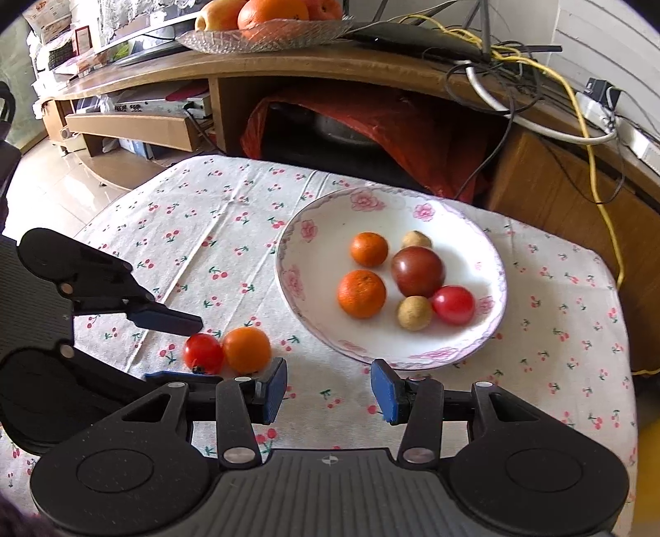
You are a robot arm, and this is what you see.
Of the flowered plate near (x=288, y=289) and the wooden TV stand near (x=371, y=66), the one in front from the camera's view is the flowered plate.
The estimated depth of point (x=474, y=212) from the camera is 284 mm.
From where the picture was taken, point (x=133, y=114) is about 387 mm away.
The estimated distance from the wooden TV stand near (x=371, y=66) to the flowered plate near (x=288, y=289) is 234 mm.
Point (x=133, y=114) and point (x=377, y=72) are 427 mm apart.
The depth of point (x=88, y=293) is 129 mm.
The camera sees point (x=393, y=405) at a depth of 95 mm.
Going straight from point (x=393, y=405) to point (x=88, y=293) covers 161 mm.
